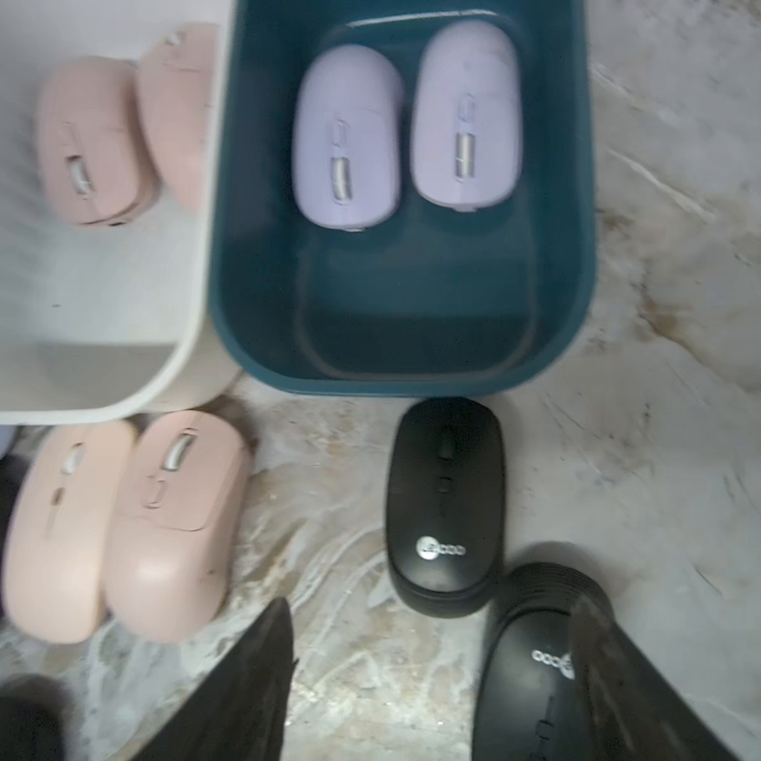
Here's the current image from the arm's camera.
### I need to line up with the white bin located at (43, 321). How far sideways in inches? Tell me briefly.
That's 9.5 inches left.

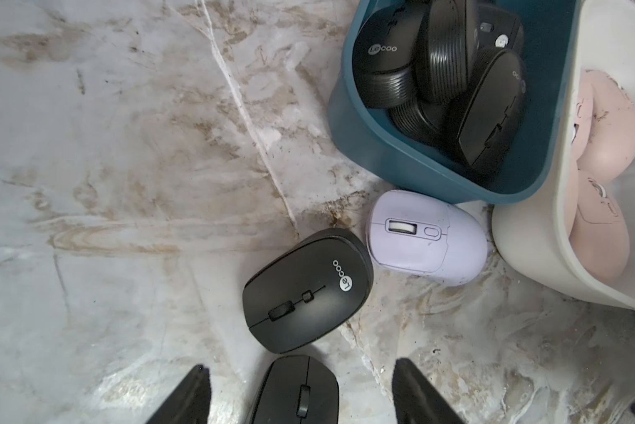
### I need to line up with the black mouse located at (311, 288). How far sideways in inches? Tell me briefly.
That's 0.4 inches right.

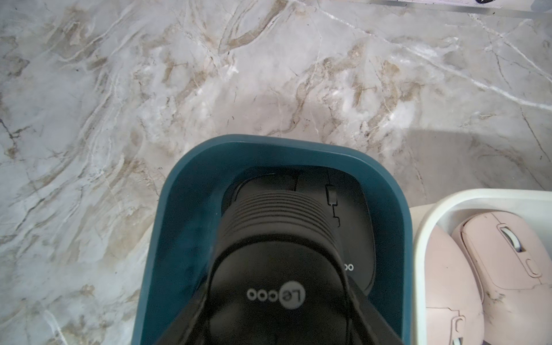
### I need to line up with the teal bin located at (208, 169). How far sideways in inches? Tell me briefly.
That's 1.9 inches left.

